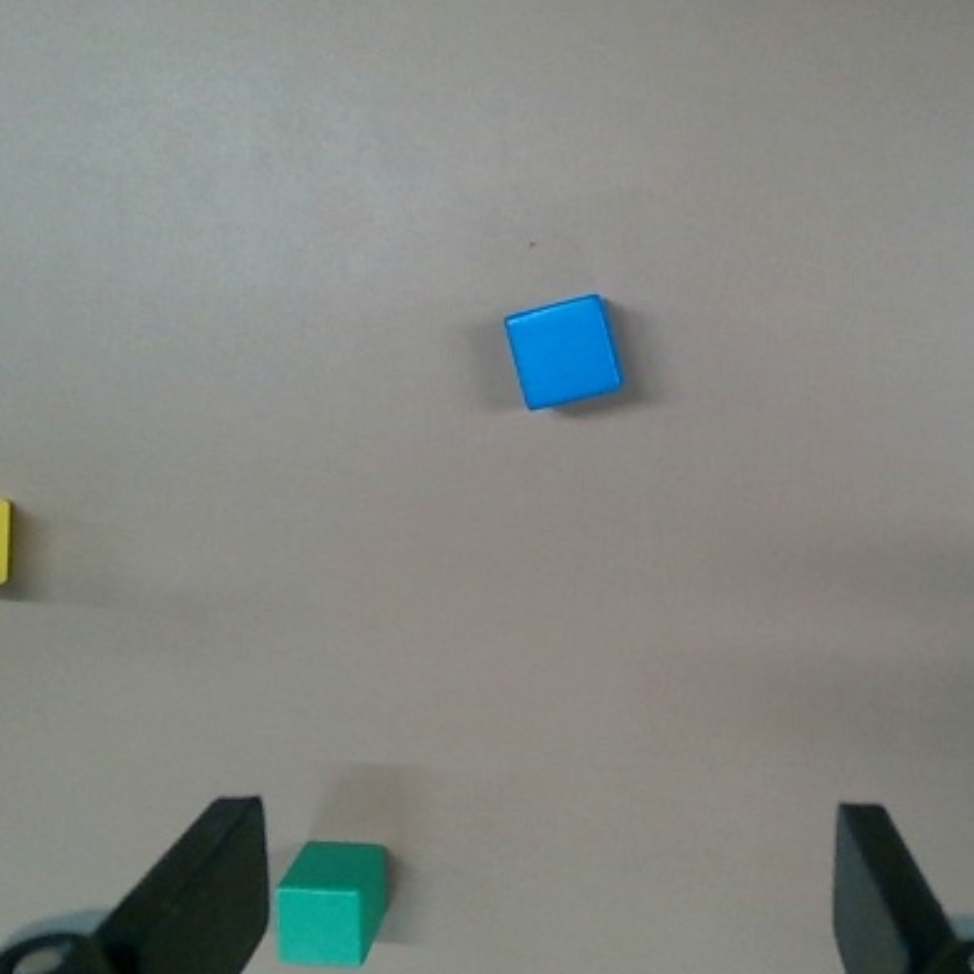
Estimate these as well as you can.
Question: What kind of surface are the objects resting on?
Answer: A plain, flat greyish surface

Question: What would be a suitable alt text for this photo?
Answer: A wrist-camera view of blue, green and yellow blocks on a plain grey surface, with dark gripper fingers at the bottom.

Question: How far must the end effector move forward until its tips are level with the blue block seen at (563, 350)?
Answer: around 0.337m

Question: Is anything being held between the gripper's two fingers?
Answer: No, the gripper isn't holding anything.

